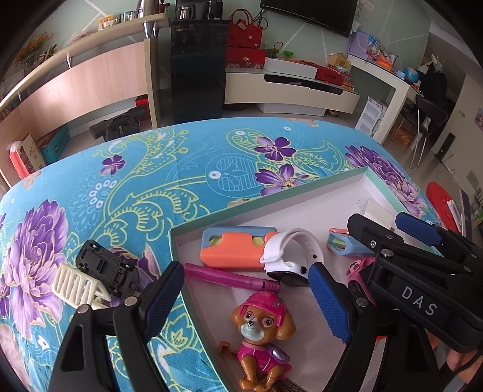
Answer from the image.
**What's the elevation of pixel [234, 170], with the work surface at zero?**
Its height is 0.0 cm.

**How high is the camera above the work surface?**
It's 16.8 cm up.

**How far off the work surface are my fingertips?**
The drop is 4.0 cm.

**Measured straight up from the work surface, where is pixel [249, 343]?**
It's 3.3 cm up.

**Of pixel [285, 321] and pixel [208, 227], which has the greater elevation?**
It's pixel [285, 321].

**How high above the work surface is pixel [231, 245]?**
Its height is 2.4 cm.

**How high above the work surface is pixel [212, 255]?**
It's 2.4 cm up.

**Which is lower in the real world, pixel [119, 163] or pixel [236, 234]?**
It's pixel [119, 163].

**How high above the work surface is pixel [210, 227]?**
Its height is 2.0 cm.

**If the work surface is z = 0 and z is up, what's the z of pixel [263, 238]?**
It's 2.2 cm up.

